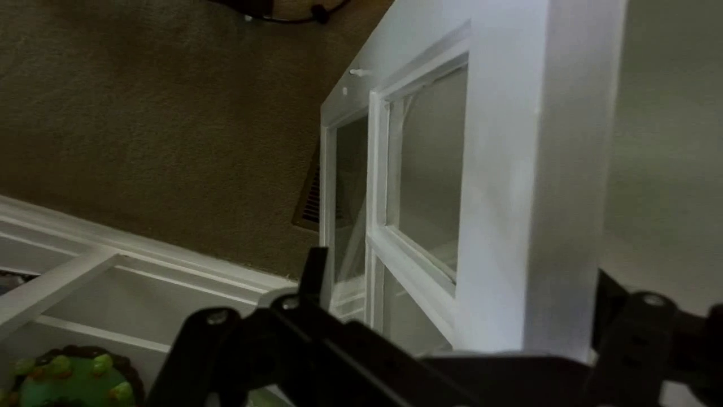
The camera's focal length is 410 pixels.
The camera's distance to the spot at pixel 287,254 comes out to 109.4 centimeters.
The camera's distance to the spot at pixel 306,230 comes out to 109.5 centimeters.
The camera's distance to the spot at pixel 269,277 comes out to 107.6 centimeters.
